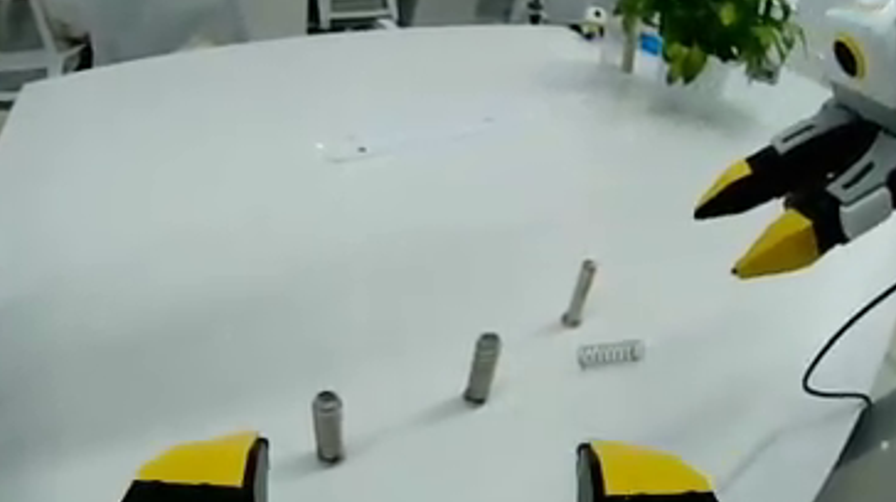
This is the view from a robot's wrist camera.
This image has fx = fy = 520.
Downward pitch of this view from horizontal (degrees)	36°
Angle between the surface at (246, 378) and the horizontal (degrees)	0°
